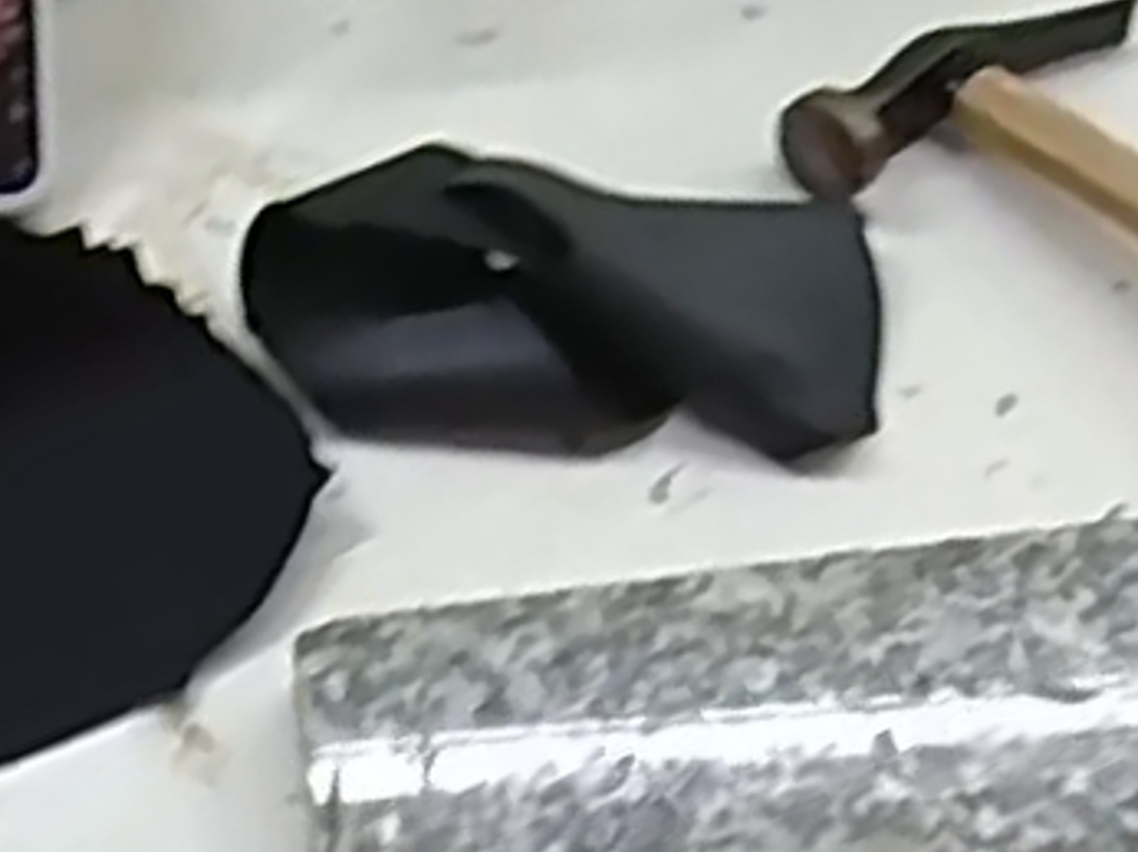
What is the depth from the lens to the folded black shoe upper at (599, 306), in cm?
58.4
